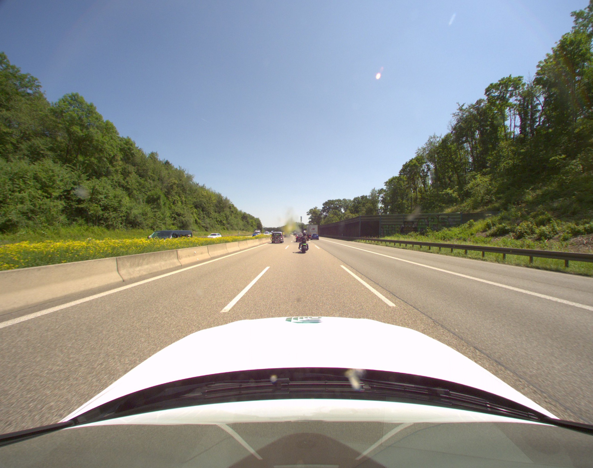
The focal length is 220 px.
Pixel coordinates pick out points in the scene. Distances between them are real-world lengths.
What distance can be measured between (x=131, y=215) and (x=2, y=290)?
4745 cm

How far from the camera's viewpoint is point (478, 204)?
120 feet

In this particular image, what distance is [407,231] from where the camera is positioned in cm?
3684

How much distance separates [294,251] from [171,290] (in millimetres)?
13267

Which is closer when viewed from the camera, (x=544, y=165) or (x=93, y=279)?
(x=93, y=279)

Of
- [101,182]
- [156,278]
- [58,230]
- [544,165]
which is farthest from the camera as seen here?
[101,182]

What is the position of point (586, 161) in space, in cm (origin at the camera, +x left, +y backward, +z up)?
(-3480, -2697, 851)

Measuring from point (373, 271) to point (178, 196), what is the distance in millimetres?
85540

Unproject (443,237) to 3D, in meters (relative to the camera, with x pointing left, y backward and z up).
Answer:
(-18.40, -28.53, -0.55)

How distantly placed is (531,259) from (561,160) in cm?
3356

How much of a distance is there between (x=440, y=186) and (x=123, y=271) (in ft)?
269

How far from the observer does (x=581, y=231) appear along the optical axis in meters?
16.9

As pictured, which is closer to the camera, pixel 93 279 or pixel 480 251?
pixel 93 279

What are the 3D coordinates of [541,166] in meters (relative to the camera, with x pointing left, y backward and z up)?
(-38.05, -35.07, 10.37)

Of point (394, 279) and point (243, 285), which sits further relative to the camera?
point (394, 279)

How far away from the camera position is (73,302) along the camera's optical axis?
5.05 metres

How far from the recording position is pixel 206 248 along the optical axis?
1415cm

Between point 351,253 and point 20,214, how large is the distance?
35183 mm

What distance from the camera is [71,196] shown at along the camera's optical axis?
106 ft

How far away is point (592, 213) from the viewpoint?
61.2 feet

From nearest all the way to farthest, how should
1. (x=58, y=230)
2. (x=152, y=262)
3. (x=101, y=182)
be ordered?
(x=152, y=262), (x=58, y=230), (x=101, y=182)

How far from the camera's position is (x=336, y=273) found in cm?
823

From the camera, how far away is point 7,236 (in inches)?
872
